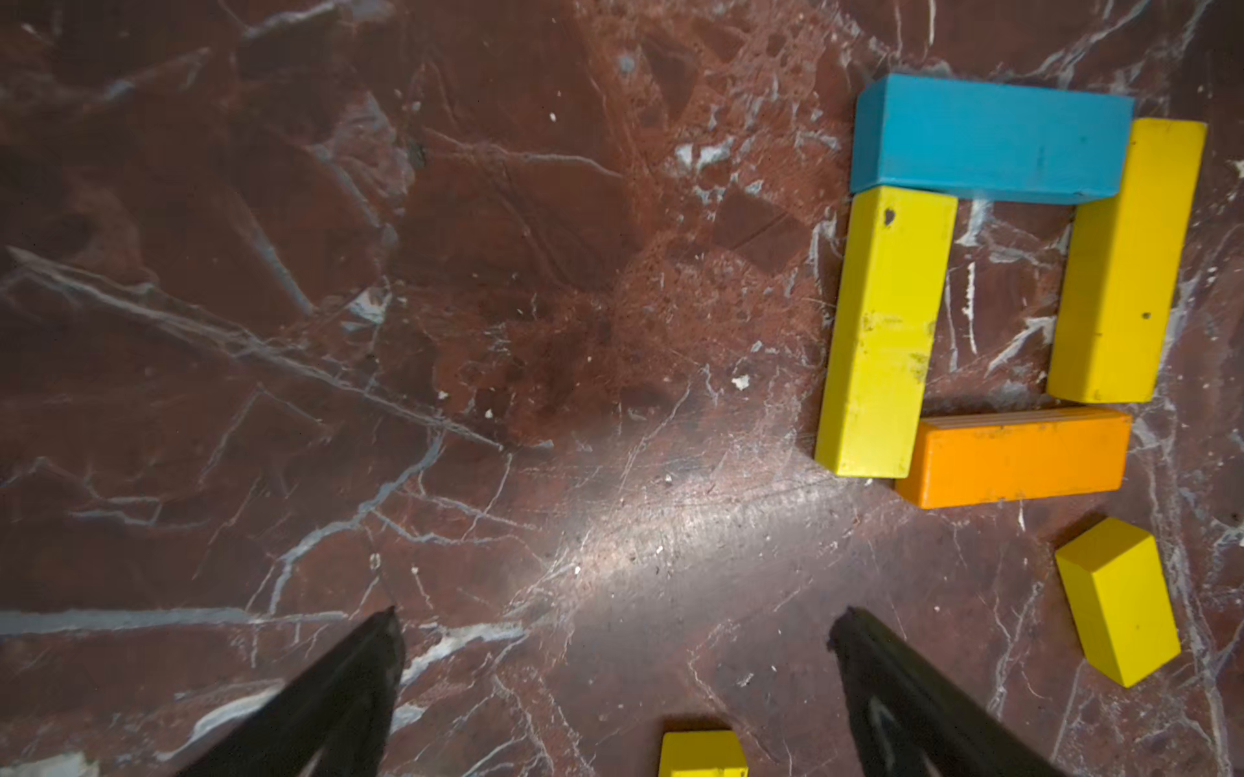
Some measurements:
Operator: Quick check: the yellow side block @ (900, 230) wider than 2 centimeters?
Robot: Yes.
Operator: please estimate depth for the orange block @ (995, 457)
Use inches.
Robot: 6.2 inches.
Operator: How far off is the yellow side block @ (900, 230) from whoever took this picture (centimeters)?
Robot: 13.9 centimeters.
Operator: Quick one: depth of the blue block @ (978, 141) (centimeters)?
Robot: 13.7 centimeters.
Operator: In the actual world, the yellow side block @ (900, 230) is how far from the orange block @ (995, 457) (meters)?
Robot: 0.087 meters.
